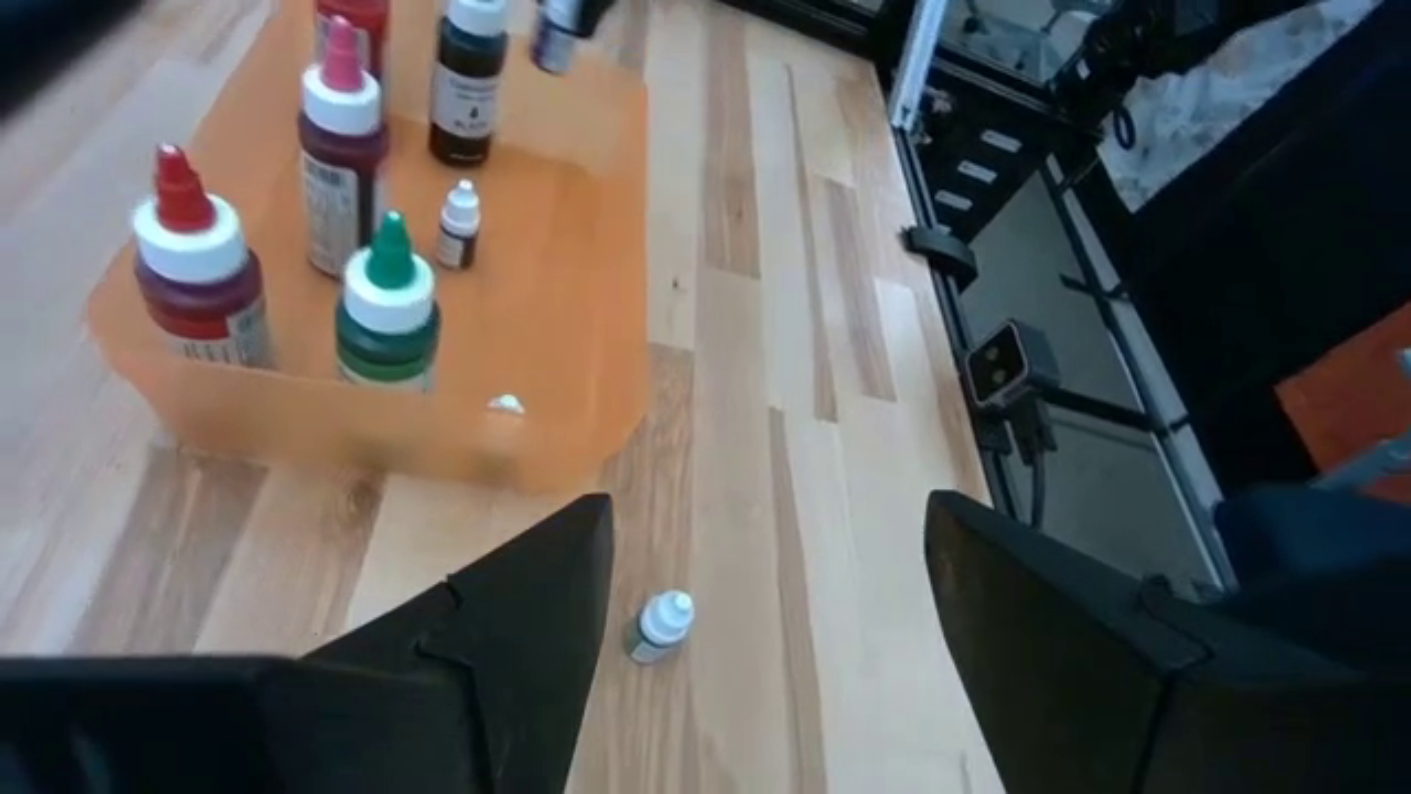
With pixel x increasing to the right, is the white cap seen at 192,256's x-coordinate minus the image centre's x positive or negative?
Negative.

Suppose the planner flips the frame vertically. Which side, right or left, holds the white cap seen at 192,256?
Left.

